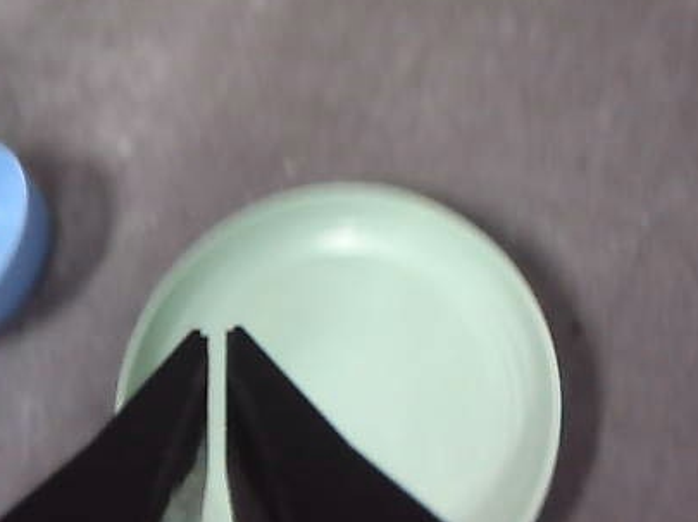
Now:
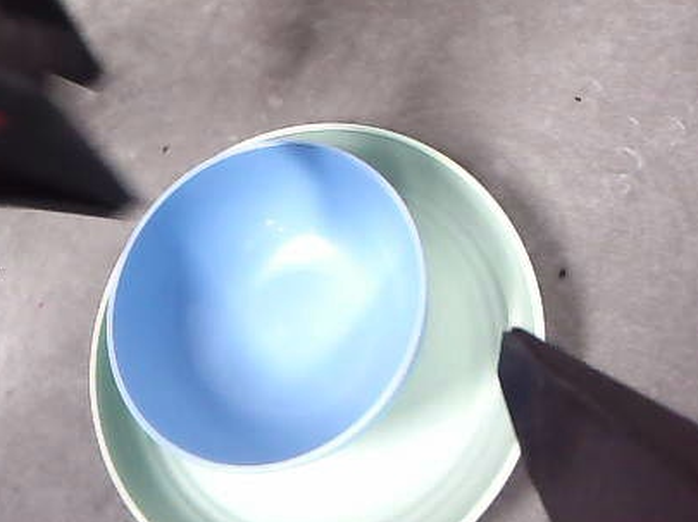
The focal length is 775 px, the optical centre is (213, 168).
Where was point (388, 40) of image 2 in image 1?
[398, 108]
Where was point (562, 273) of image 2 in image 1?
[577, 331]
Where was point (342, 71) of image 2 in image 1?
[354, 138]
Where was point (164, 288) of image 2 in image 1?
hidden
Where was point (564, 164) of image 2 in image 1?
[572, 225]
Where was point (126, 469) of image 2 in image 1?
out of view
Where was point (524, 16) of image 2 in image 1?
[527, 85]
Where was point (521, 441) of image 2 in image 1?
on the gripper
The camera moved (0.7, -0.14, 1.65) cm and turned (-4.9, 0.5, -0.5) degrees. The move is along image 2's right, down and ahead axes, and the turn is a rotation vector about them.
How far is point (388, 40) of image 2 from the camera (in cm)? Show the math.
Match in image 1: (398, 108)
Lens distortion: small
Without the rotation = (398, 108) rotated by (4.9, -0.5, 0.5) degrees = (394, 43)
Parallax in x = 394 - 388 = 6 px, too small to triangulate
Estimated depth ≈ 40.6 cm
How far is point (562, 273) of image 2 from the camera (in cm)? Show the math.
Match in image 1: (577, 331)
Lens distortion: small
Without the rotation = (577, 331) rotated by (4.9, -0.5, 0.5) degrees = (563, 265)
Parallax in y = 265 - 273 = -8 px, too small to triangulate
Estimated depth ≈ 31.9 cm
